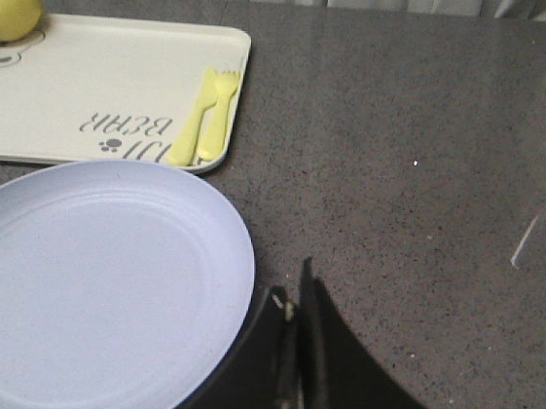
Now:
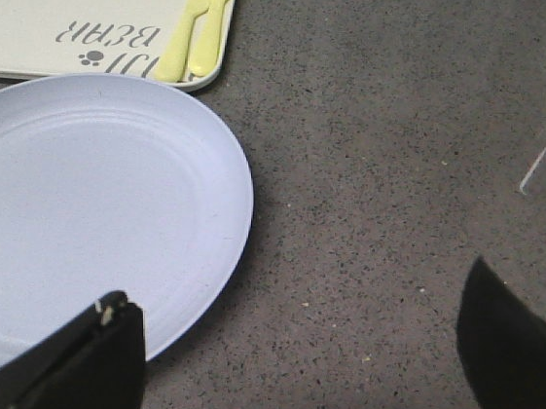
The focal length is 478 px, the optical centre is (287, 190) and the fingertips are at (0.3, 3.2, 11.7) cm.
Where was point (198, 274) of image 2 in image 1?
[203, 341]
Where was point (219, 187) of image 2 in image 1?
[223, 259]
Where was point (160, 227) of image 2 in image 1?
[168, 297]
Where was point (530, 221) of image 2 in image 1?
[511, 291]
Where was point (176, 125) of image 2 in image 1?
[185, 203]
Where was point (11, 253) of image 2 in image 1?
[30, 322]
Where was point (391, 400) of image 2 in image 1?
out of view
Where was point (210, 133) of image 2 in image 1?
[216, 211]
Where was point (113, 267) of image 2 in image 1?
[124, 334]
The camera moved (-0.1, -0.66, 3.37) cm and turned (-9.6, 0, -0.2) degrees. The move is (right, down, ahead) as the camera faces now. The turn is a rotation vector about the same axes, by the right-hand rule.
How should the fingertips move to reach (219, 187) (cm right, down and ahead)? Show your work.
Match in image 1: (223, 259)
Lens distortion: small
Without the rotation = (223, 259) rotated by (9.6, 0, 0.2) degrees = (224, 178)
Parallax in y = 178 - 187 = -9 px, too small to triangulate
Depth by eye ≈ 31.6 cm
Right of the camera = (x - centre x) · depth / focal length = (219 - 287) · 31.6 / 478 = -4.5 cm
Down from the camera = (y - centre y) · depth / focal length = (187 - 190) · 31.6 / 478 = -0.2 cm
Offset = (right, down, depth) - fingertips = (-4.5, -0.2, 31.6) - (0.3, 3.2, 11.7) = (-4.8, -3.4, 19.9) cm
Would the fingertips close on that exact spot? no
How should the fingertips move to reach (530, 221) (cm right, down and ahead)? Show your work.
Match in image 1: (511, 291)
Lens distortion: small
Without the rotation = (511, 291) rotated by (9.6, 0, 0.2) degrees = (506, 210)
Parallax in x = 506 - 530 = -24 px
Pixels from centre = 506 - 287 = 219 px
Depth = (focal length · move right - pixels from centre · move ahead) / parallax = (478 · (-0.1) - 219 · 3.37) / (-24) = (-47.8 - 738.03) / (-24) = -785.83 / (-24) = 32.7 cm
Right of the camera ≈ 16.4 cm
Down from the camera ≈ 2.1 cm
Offset = (right, down, depth) - fingertips = (16.4, 2.1, 32.7) - (0.3, 3.2, 11.7) = (16.1, -1.1, 21.0) cm
Would the fingertips close on that exact spot? no
